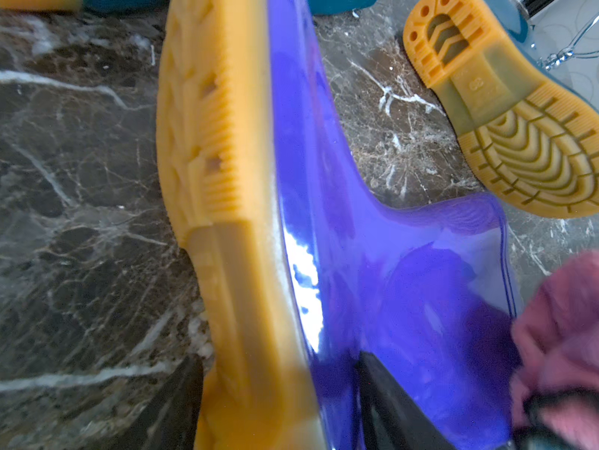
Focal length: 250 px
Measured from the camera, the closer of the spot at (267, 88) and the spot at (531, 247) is the spot at (267, 88).
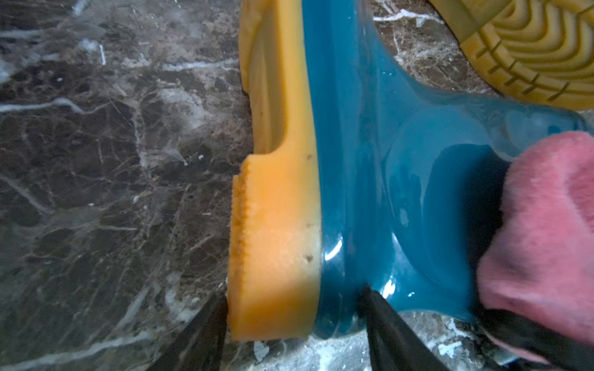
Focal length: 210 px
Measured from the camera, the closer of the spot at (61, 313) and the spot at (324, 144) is the spot at (324, 144).
